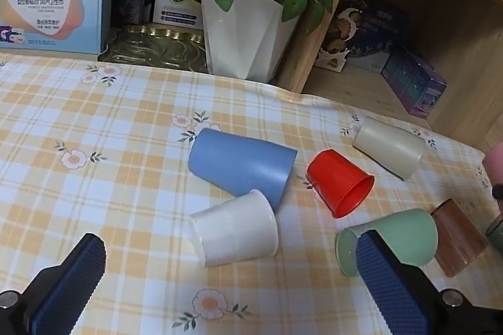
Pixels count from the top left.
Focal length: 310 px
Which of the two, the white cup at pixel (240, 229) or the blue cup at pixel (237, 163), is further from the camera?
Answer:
Farther: the blue cup
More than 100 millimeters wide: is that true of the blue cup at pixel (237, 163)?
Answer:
Nope.
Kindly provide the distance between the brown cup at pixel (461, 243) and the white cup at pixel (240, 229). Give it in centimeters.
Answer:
Straight line: 28.9 centimeters.
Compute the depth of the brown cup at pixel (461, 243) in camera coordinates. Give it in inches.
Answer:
It's about 11.5 inches away.
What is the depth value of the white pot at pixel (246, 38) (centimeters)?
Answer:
Approximately 44.4 centimeters.
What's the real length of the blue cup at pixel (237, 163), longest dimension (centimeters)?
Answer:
Approximately 10.2 centimeters.
